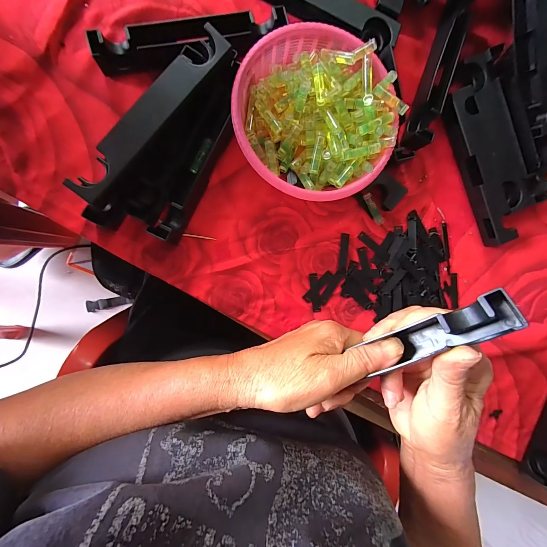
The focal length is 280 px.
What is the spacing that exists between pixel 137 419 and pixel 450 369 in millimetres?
224

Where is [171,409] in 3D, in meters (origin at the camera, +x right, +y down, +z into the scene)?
(-0.076, 0.102, 0.208)

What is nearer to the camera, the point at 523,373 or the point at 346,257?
the point at 346,257

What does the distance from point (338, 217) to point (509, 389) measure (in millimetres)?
337

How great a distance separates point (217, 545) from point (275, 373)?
9.9 cm

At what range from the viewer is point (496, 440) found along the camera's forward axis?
14.80 inches

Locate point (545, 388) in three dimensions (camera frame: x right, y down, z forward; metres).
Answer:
(0.381, 0.160, 0.388)

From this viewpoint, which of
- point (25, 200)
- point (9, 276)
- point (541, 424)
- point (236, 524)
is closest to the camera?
point (236, 524)

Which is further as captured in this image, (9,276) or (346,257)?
(9,276)

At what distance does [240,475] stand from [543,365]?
17.68 inches

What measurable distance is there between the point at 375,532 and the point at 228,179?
345 millimetres

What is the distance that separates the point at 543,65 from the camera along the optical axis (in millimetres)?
330

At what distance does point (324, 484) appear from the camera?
0.206m

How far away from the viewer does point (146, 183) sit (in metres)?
0.281

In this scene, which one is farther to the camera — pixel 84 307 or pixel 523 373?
pixel 84 307

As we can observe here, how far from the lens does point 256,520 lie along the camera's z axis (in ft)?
0.570

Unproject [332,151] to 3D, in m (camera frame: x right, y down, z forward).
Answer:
(0.061, -0.127, 0.289)

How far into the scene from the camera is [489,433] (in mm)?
375

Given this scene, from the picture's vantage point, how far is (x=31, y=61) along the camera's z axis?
0.276 meters

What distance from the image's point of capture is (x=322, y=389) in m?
0.189

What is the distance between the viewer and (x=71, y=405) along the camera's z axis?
0.684ft

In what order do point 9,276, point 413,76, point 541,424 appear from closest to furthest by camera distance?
point 413,76 < point 541,424 < point 9,276

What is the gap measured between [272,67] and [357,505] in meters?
0.412
